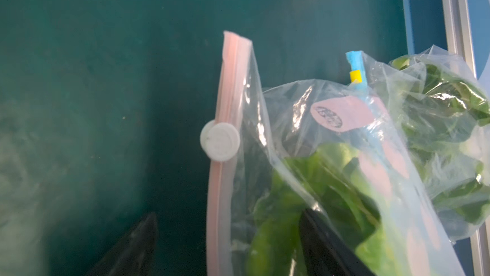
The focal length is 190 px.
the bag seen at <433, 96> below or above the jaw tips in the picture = above
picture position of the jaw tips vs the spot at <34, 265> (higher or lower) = higher
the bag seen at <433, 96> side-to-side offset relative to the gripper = 26.7 cm to the right
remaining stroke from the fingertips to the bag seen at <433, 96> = 17.1 cm
